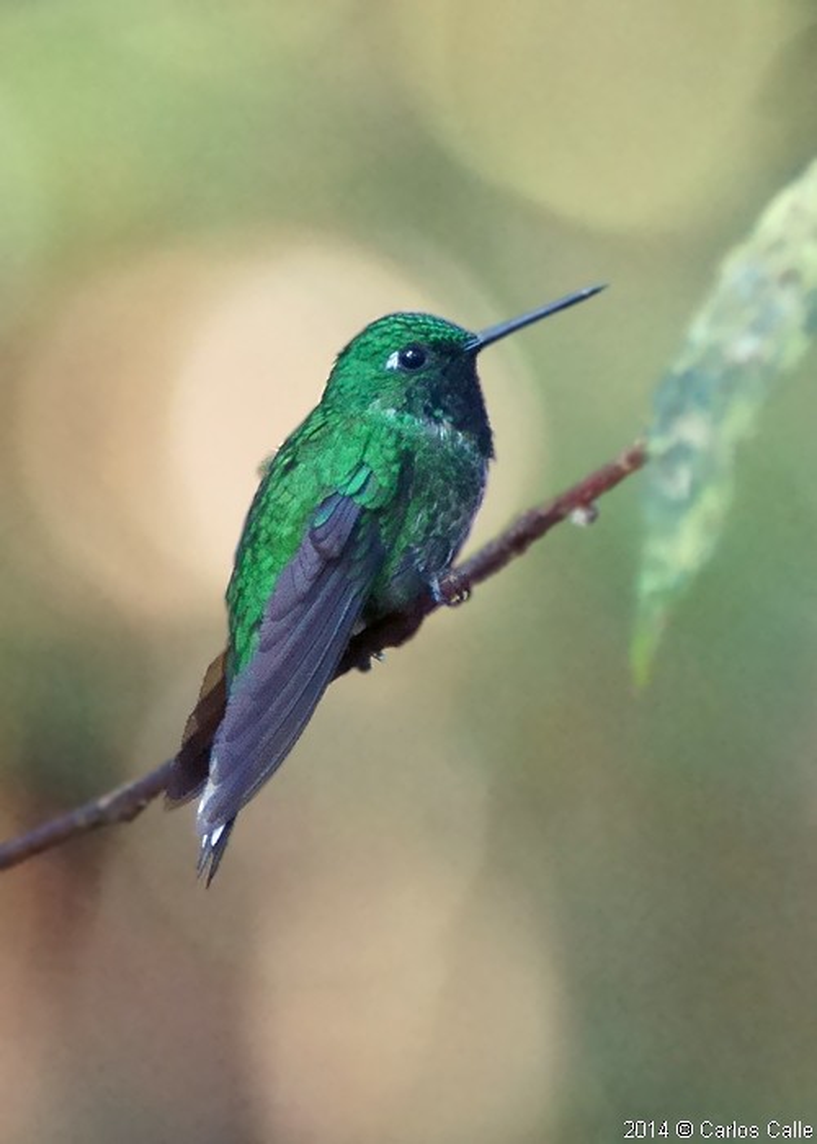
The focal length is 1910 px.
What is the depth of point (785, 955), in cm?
30.9
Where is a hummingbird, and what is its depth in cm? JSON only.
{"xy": [339, 546], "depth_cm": 23.7}
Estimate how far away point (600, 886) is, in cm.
34.0
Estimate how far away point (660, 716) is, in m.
0.333
